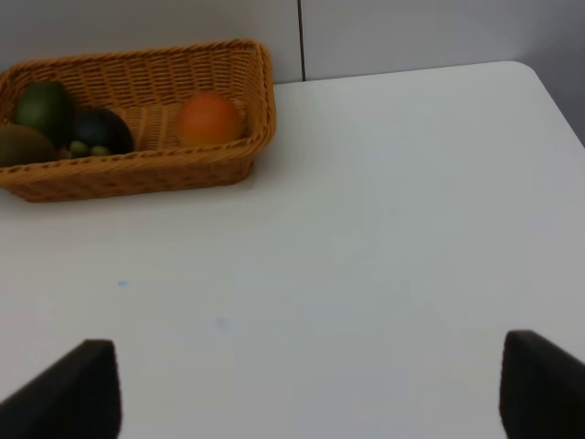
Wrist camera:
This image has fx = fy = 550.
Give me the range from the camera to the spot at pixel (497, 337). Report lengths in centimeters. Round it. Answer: Close to 41 centimeters.
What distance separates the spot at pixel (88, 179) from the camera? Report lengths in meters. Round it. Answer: Close to 0.51 meters.
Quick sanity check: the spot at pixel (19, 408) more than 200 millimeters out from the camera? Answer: no
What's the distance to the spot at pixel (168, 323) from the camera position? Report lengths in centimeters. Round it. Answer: Looks like 45 centimeters.
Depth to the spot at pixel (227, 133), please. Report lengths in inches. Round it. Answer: The spot at pixel (227, 133) sits about 22 inches away.
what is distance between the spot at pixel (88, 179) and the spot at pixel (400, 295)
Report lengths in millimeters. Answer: It comes to 301 millimeters.
